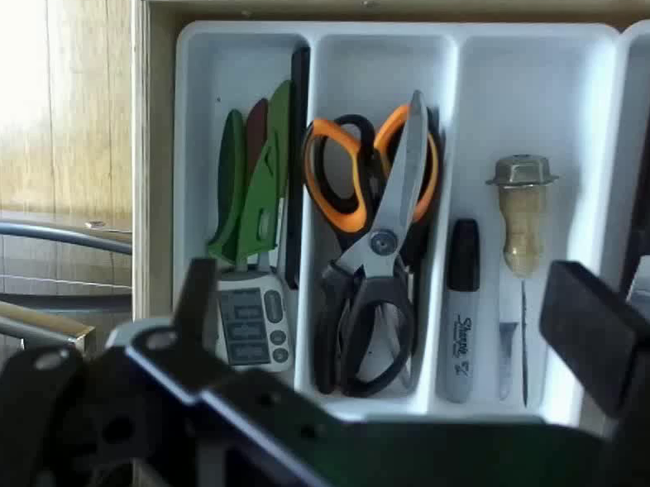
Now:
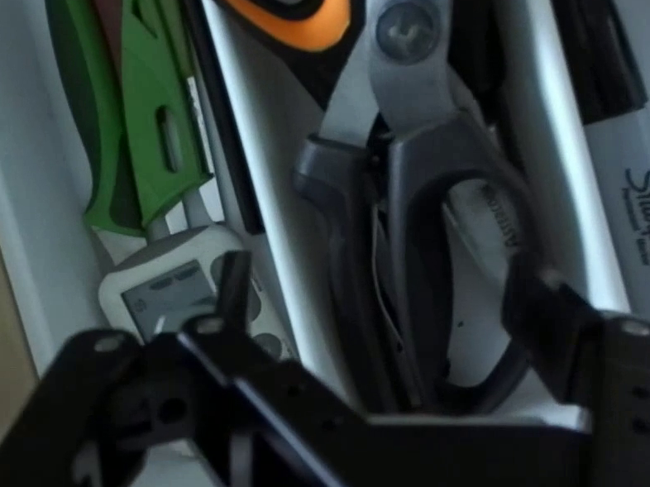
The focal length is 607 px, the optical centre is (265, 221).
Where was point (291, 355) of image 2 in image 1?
[289, 343]
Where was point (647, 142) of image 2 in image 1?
[472, 305]
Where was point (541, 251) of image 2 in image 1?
[410, 338]
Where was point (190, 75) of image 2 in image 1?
[282, 197]
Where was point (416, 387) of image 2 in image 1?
[340, 376]
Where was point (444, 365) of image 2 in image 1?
[356, 369]
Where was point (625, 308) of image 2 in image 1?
[432, 373]
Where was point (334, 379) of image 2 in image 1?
[307, 362]
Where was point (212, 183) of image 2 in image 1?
[275, 249]
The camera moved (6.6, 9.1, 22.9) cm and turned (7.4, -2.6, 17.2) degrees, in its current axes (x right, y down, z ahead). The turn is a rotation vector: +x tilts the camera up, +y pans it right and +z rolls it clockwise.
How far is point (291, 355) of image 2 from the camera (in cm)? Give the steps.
Match in image 1: (289, 343)
Lens distortion: small
Corrected for the turn = (289, 343) rotated by (-7.4, 2.6, -17.2) degrees = (366, 409)
Shift in x = 366 - 291 = 75 px
Pixels from centre = 366 - 265 = 101 px
Depth = (focal length × move right - pixels from centre × move ahead) / shift = (607 × 6.6 - 101 × 22.9) / 75 = (4006.2 - 2312.9) / 75 = 1693.3 / 75 = 22.6 cm
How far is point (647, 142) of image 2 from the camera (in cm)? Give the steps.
Match in image 1: (472, 305)
Lens distortion: small
Corrected for the turn = (472, 305) rotated by (-7.4, 2.6, -17.2) degrees = (536, 315)
Shift in y = 315 - 142 = 173 px
Pixels from centre = 315 - 221 = 94 px
Depth = (focal length × move down - pixels from centre × move ahead) / shift = (607 × 9.1 - 94 × 22.9) / 173 = (5523.7 - 2152.6) / 173 = 3371.1 / 173 = 19.5 cm
